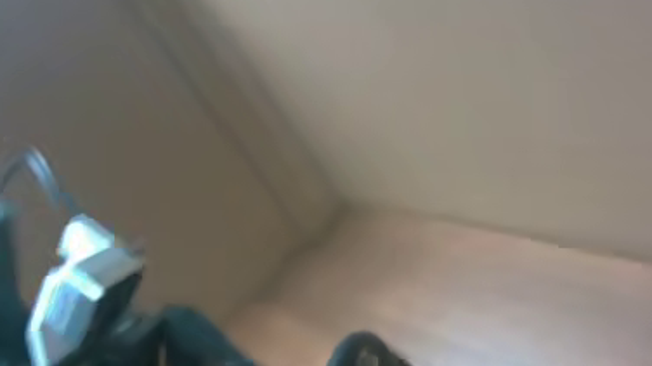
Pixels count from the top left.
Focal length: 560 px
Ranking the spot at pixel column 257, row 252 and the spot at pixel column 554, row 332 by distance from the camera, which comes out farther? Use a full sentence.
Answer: Out of the spot at pixel column 257, row 252 and the spot at pixel column 554, row 332, the one further from the camera is the spot at pixel column 257, row 252.
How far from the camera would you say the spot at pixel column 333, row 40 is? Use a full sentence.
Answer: In camera coordinates, the spot at pixel column 333, row 40 has a depth of 0.826 m.
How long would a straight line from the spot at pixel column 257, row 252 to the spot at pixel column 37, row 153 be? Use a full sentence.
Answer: As the crow flies, the spot at pixel column 257, row 252 to the spot at pixel column 37, row 153 is 0.433 m.
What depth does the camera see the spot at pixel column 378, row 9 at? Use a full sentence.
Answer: Along the camera's viewing axis, the spot at pixel column 378, row 9 is 0.712 m out.
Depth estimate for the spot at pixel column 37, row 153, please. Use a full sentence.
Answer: The spot at pixel column 37, row 153 lies at roughly 0.929 m from the camera.
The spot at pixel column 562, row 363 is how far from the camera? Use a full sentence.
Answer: The spot at pixel column 562, row 363 sits 0.621 m from the camera.
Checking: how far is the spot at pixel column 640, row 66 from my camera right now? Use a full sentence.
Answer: Seen from the camera, the spot at pixel column 640, row 66 lies at a depth of 0.513 m.
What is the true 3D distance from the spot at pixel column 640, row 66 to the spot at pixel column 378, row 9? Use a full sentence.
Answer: distance from the spot at pixel column 640, row 66 to the spot at pixel column 378, row 9 is roughly 0.315 m
